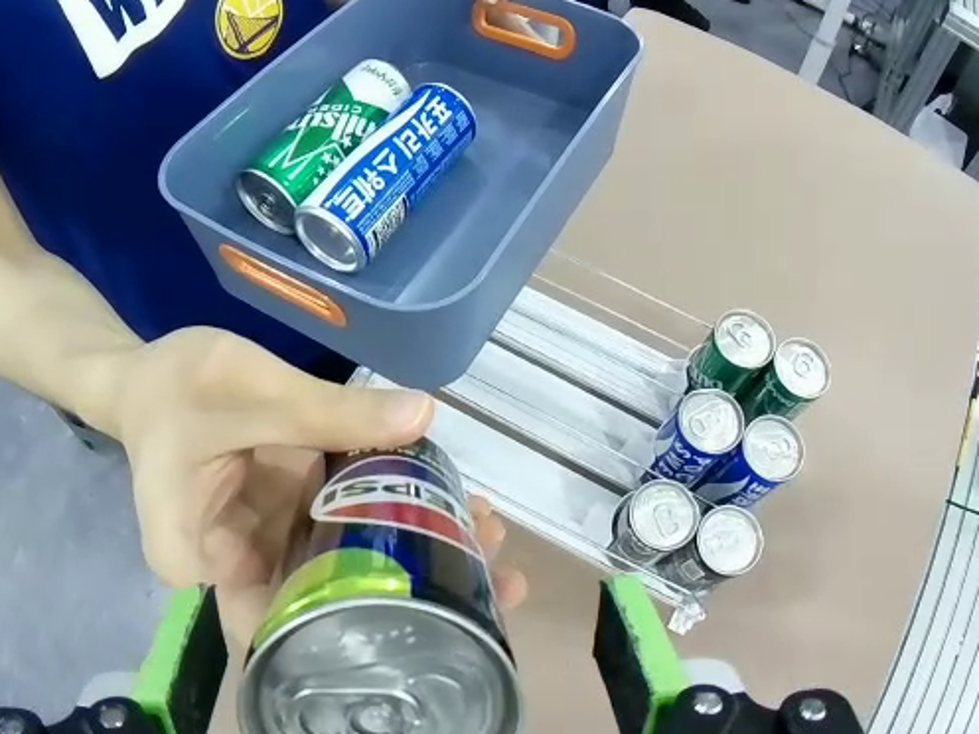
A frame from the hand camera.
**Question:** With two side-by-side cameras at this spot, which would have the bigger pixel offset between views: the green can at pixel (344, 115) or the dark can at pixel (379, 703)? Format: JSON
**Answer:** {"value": "the dark can"}

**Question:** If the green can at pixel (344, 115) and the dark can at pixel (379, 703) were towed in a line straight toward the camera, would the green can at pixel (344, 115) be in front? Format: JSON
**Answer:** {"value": "no"}

